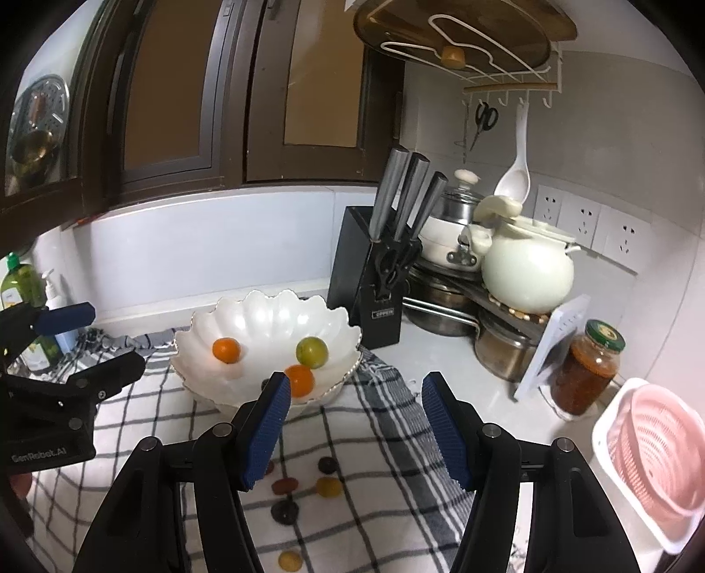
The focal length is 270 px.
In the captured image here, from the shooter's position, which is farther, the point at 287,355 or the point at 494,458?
the point at 287,355

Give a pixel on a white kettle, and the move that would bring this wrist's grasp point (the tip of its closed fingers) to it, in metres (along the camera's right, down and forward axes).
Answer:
[527, 269], offset (0.231, -0.083, 0.188)

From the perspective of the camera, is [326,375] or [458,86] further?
[458,86]

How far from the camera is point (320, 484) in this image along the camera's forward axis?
0.232 meters

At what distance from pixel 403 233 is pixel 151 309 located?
499 mm

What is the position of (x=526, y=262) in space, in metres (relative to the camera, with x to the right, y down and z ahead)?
(0.231, -0.056, 0.315)

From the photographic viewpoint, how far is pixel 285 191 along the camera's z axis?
0.473 meters

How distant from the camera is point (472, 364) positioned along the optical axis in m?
0.454

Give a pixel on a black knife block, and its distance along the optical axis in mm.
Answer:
(368, 282), 422 mm

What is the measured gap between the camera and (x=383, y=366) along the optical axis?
42.6 cm

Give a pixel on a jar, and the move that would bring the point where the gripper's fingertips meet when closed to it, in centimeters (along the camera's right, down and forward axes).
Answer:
(586, 370), offset (34.5, 6.5, 16.2)

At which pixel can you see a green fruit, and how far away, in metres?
(312, 351), 0.388 metres

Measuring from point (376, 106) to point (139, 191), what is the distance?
1.891ft

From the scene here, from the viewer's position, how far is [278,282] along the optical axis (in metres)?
0.550

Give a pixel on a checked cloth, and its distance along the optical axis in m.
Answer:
(375,441), 0.306 m

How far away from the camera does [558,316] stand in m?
0.278

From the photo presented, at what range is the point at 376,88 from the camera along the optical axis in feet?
1.587

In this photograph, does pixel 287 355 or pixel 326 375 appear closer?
pixel 326 375

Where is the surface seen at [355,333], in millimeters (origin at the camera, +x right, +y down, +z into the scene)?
(-2, 43, 402)

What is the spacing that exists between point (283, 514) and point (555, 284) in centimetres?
43.2

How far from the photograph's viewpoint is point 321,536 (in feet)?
0.625

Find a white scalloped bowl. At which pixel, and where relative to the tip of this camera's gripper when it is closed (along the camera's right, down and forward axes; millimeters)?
(265, 315), offset (-169, -14, 350)

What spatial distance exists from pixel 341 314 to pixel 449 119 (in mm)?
513
